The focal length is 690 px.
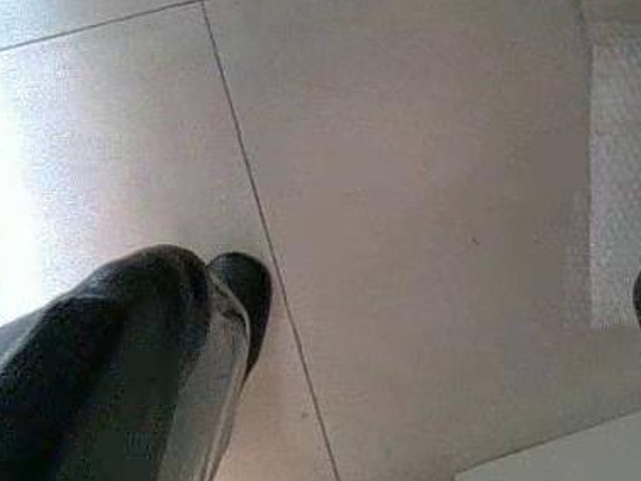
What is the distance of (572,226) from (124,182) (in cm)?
43.0

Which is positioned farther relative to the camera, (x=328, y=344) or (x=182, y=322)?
(x=328, y=344)

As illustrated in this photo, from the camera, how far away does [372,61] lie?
25.19 inches

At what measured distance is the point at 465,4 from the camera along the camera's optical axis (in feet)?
2.089

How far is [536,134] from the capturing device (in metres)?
0.649

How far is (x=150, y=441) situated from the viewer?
83 mm

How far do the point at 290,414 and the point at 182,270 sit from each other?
59.8cm

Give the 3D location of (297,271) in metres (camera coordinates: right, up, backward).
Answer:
(-0.021, -0.030, -0.657)

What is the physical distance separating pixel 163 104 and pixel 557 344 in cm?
44.5

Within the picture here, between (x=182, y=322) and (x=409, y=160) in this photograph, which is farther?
(x=409, y=160)

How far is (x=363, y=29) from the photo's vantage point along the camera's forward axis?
2.090 ft

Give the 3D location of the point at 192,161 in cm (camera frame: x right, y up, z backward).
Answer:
(-11.8, 7.3, -64.5)

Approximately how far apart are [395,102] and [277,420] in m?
0.326

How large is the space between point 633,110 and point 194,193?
0.431 metres

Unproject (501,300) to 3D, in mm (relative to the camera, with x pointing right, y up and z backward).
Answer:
(177, -59, -665)

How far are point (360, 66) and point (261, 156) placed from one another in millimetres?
126

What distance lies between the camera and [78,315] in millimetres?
76

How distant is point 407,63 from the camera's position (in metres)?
0.641

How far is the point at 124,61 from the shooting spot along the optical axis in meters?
0.637

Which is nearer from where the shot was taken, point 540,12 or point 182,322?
point 182,322

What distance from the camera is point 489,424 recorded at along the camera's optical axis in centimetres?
67.9
